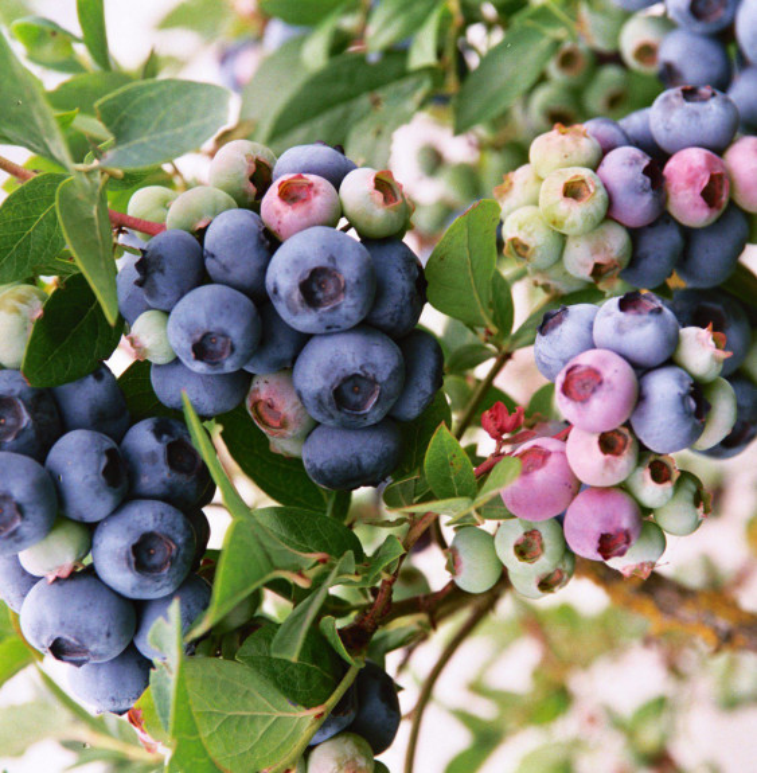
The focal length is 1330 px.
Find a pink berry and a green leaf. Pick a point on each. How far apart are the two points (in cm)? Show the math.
Pink berry: at (541, 480), depth: about 21.4 cm
Green leaf: at (90, 237), depth: about 19.9 cm
Gap in the image plane: about 7.9 cm
Depth gap = 21.4 - 19.9 = 1.5 cm
Total distance = sqrt(gap in the image plane^2 + depth gap^2) = sqrt(7.9^2 + 1.5^2) = 8.0 cm
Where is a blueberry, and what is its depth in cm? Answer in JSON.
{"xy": [78, 620], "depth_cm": 20.8}
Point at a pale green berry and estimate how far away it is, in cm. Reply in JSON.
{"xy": [151, 338], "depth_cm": 21.3}
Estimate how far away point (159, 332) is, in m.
0.213
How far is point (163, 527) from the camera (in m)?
0.211
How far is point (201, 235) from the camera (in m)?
0.216
